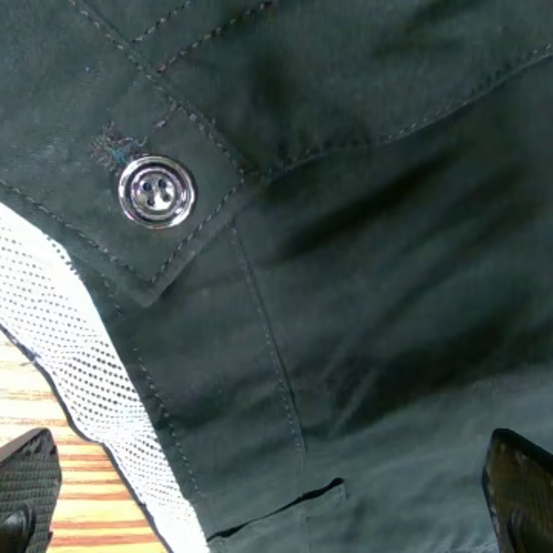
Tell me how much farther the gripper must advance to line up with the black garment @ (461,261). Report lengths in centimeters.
6.4
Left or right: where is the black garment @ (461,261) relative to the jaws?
right
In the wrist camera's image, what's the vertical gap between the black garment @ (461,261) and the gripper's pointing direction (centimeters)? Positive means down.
-1.2
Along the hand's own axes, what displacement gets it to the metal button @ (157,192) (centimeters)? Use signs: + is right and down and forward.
(-2.5, -4.1, +3.6)
